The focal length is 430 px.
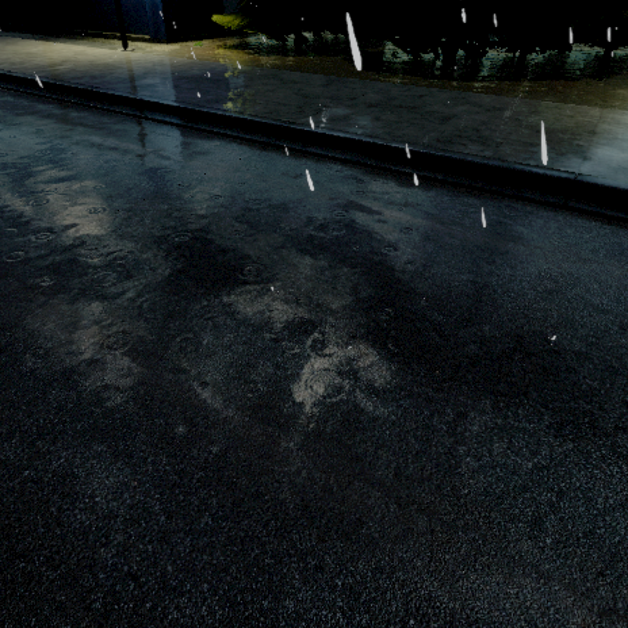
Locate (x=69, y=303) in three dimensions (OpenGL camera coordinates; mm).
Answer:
(-2277, 93, -3862)

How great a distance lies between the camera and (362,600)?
213 centimetres

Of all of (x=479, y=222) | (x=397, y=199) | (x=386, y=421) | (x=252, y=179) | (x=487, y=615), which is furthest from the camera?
(x=252, y=179)

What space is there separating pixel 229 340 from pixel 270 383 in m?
0.60

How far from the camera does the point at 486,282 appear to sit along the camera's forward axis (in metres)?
4.52

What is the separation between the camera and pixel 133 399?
3015mm

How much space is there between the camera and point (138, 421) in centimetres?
287

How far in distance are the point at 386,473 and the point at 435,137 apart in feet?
21.8

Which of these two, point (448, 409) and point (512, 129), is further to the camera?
point (512, 129)

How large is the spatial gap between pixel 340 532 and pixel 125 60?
649 inches

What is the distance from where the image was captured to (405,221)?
18.3 ft

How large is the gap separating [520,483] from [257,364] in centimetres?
192

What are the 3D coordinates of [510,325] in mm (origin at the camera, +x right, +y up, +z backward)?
(1721, -103, -3968)

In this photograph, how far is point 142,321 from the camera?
3.72m

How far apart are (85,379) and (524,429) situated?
3.15 m

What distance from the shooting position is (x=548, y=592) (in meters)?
2.24

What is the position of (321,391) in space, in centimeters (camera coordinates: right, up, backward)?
(4, -57, -320)

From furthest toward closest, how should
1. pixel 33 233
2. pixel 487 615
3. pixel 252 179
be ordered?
pixel 252 179 > pixel 33 233 > pixel 487 615

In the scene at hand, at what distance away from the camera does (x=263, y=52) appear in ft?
57.4

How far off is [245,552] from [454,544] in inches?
43.9

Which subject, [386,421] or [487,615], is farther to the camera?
[386,421]

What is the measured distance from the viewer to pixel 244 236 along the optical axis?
5.07 m

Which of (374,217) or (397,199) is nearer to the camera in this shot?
(374,217)
